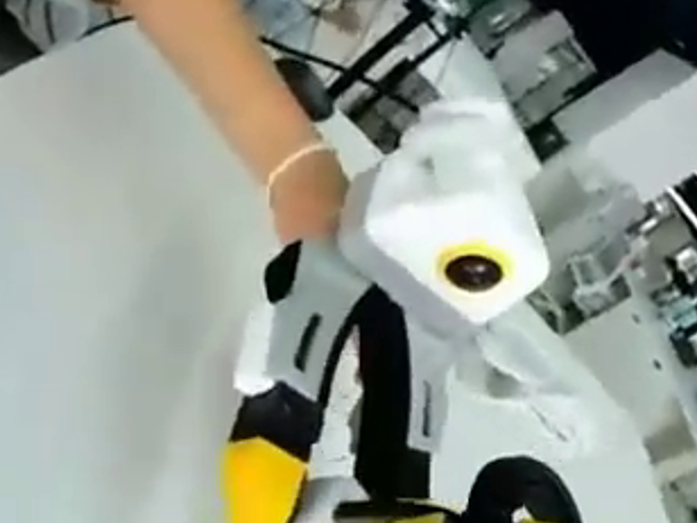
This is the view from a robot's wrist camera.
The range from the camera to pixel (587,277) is 307 cm.
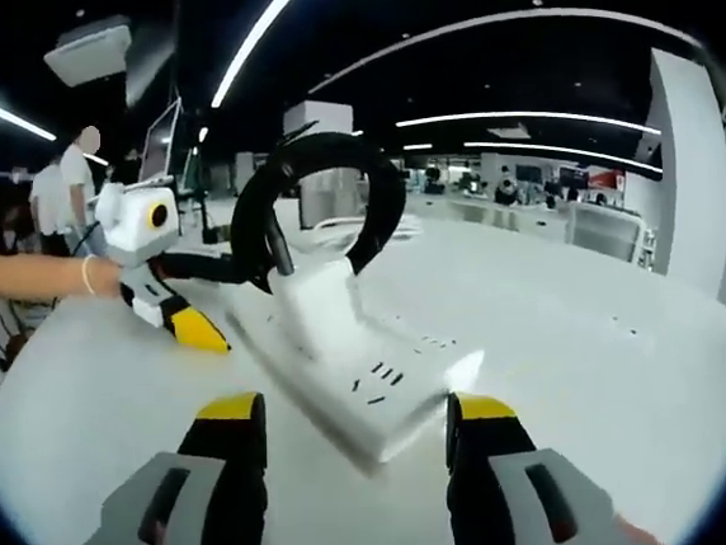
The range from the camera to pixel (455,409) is 9 cm.
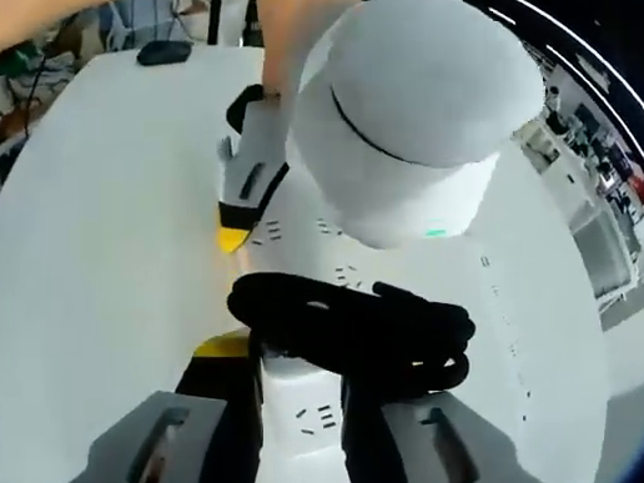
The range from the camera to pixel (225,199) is 14 cm.
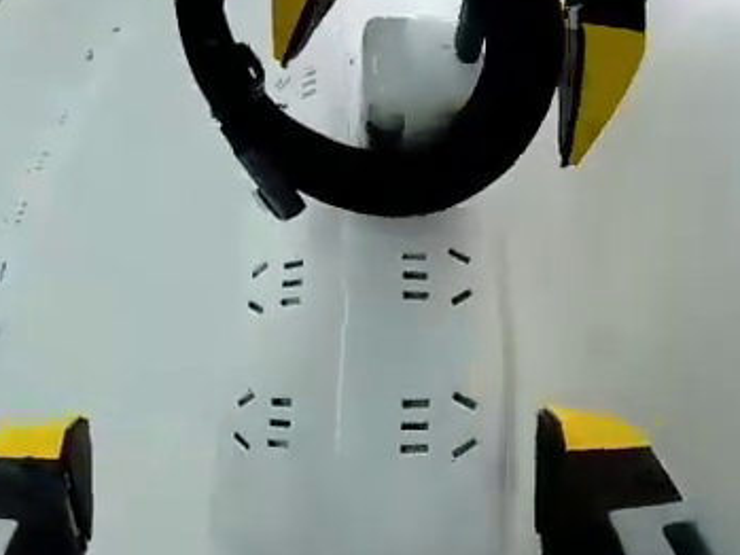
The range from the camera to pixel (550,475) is 9 cm.
